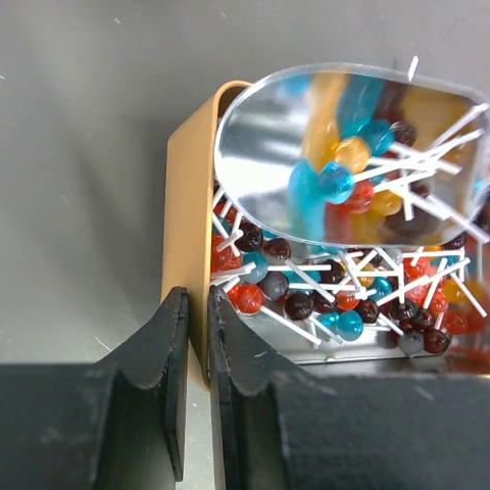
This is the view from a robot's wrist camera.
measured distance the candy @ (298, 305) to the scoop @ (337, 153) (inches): 3
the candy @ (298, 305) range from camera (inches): 8
